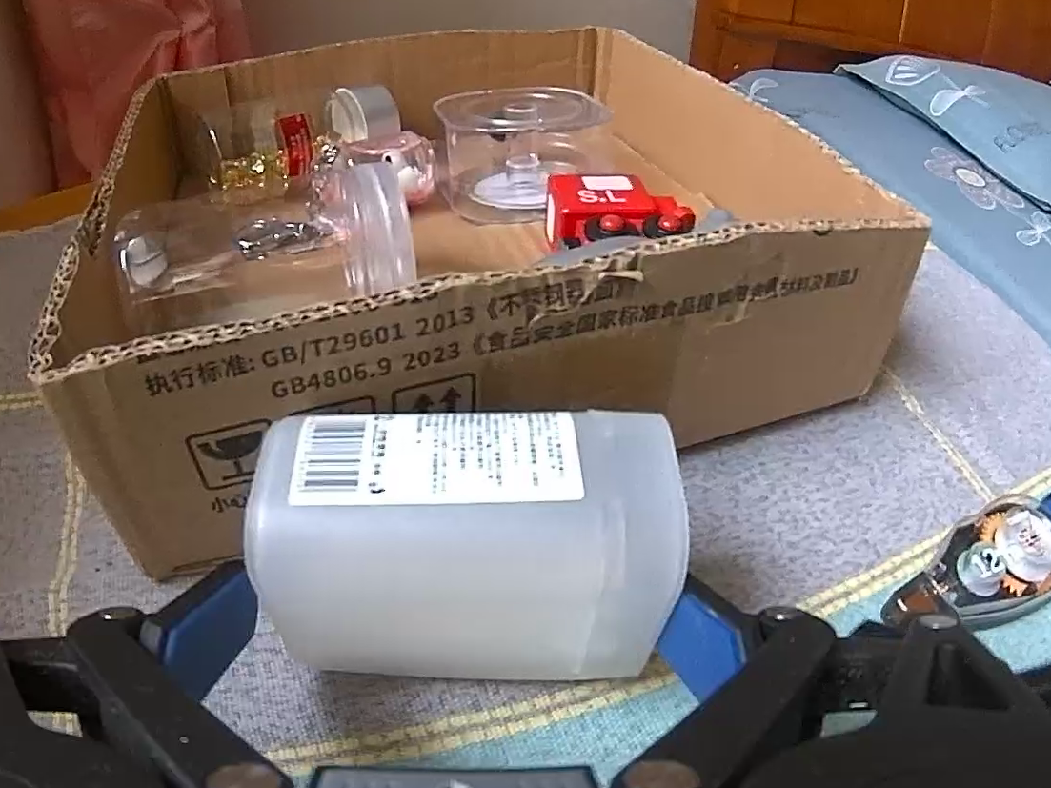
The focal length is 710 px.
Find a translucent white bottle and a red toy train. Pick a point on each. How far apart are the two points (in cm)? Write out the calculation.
Translucent white bottle: at (462, 556), depth ≈ 12.0 cm
Red toy train: at (603, 208), depth ≈ 24.0 cm
Difference across the image ≈ 10.8 cm
Depth difference = 24.0 − 12.0 = 12.0 cm
Distance = √(difference across the image² + depth difference²) = √(10.8² + 12.0²) = 16.1 cm
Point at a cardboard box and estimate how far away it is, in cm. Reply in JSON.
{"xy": [557, 357], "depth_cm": 16.7}
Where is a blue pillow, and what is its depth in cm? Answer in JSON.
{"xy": [985, 137], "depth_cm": 68.9}
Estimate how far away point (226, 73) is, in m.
0.316
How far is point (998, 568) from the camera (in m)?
0.165
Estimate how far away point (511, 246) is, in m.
0.272
